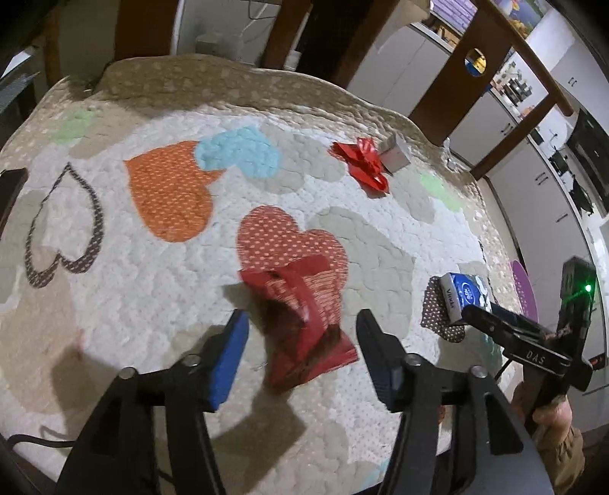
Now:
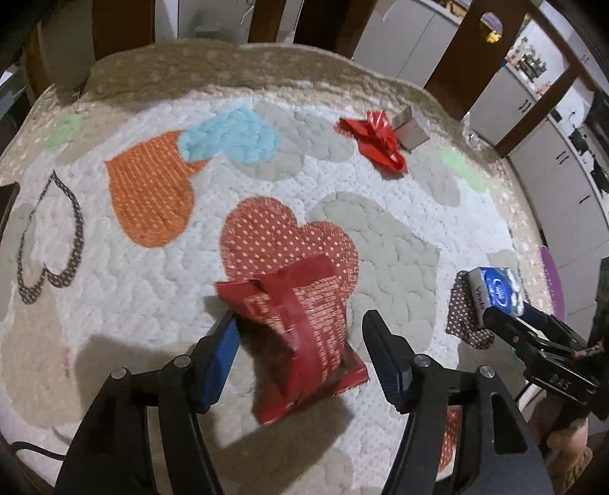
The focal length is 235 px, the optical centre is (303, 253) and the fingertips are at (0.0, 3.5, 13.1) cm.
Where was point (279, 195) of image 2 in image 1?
[283, 206]
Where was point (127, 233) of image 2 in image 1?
[149, 228]
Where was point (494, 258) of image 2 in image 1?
[465, 267]
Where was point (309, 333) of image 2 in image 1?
[314, 310]
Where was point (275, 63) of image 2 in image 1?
[280, 88]
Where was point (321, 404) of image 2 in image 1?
[320, 378]
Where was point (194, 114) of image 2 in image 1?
[206, 127]
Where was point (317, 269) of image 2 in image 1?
[317, 265]
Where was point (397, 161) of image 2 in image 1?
[381, 182]
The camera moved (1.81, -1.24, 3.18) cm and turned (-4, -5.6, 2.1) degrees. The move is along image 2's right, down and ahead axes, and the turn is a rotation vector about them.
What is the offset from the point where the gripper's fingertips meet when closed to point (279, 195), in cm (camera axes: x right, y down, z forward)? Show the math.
In image 1: (283, 206)
Lens distortion: small
Corrected for the turn = (283, 206) rotated by (4, 5.6, -2.1) degrees = (304, 189)
Shift in x = 304 - 279 = 25 px
Pixels from centre = 304 - 303 = 1 px
Depth = (focal length · move right - pixels from centre · move ahead) / shift = (235 · 1.81 - 1 · 3.18) / 25 = (425.35 - 3.18) / 25 = 422.17 / 25 = 16.9 cm
Right of the camera = (x - centre x) · depth / focal length = (279 - 303) · 16.9 / 235 = -1.7 cm
Down from the camera = (y - centre y) · depth / focal length = (195 - 253) · 16.9 / 235 = -4.2 cm
From the fingertips = (right, down, depth) - fingertips = (-1.7, -4.2, 16.9) - (0.0, 3.5, 13.1) = (-1.7, -7.7, 3.8) cm
Would the fingertips close on that exact spot? no
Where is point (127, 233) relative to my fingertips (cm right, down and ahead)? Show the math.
In image 1: (149, 228)
Lens distortion: too large to triangulate
Depth ≈ 12.9 cm
Right of the camera ≈ -12.2 cm
Down from the camera ≈ -1.4 cm
From the fingertips = (right, down, depth) - fingertips = (-12.2, -1.4, 12.9) - (0.0, 3.5, 13.1) = (-12.2, -4.9, -0.2) cm
Would the fingertips close on that exact spot? no
